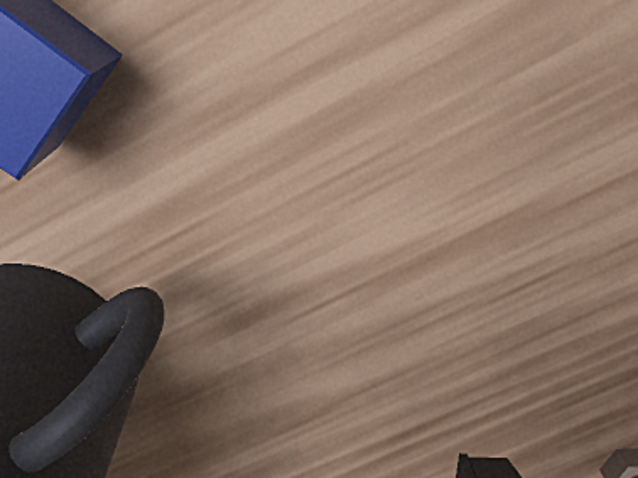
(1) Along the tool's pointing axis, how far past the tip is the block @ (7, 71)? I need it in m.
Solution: 0.078m in the pointing direction.
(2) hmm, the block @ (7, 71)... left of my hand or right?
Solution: That's left.
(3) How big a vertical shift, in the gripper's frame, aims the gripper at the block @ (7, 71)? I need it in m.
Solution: The block @ (7, 71) is 0.057m up.
